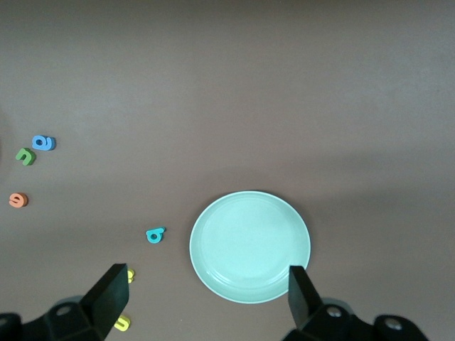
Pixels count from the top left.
| the blue plate seen at x=250, y=234 lateral offset from the jaws | Right 0.050 metres. |
| the blue plate seen at x=250, y=234 along-axis distance ahead of gripper | 0.298 metres. |
